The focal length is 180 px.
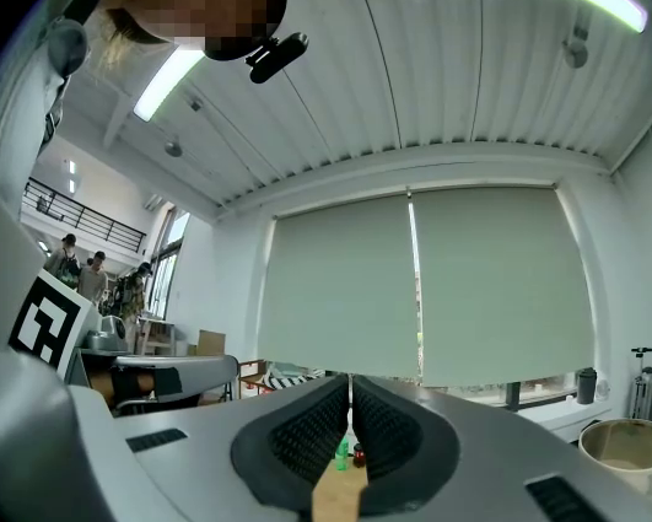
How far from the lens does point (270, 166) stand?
2.280m

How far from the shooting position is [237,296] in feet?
7.331

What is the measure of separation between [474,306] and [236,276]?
8.871 feet

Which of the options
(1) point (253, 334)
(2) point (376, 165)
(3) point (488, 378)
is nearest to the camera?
(3) point (488, 378)

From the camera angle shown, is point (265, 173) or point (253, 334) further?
point (265, 173)

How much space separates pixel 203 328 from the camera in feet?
7.803

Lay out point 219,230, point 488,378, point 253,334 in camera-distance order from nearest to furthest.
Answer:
point 488,378 → point 253,334 → point 219,230

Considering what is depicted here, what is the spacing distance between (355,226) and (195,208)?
101.33 inches

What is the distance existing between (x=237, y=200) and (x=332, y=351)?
262.7cm

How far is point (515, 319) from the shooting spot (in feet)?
3.455

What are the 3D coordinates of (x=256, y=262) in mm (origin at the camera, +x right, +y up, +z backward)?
(-893, -5, -2327)

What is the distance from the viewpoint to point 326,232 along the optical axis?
221.4 cm

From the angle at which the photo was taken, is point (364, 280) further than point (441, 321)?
Yes

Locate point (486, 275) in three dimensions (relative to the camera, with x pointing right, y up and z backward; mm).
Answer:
(1436, -96, -1300)

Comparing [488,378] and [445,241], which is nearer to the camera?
[488,378]

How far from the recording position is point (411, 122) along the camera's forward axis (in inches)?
60.28

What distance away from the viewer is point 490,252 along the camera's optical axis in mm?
1348

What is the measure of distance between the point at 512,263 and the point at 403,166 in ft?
4.859

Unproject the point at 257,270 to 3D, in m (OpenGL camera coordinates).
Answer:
(-0.879, -0.114, -2.324)

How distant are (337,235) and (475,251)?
146.8 centimetres

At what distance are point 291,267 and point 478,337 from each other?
2086 mm

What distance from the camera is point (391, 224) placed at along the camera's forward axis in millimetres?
1892

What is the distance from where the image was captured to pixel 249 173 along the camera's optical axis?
2.395 meters
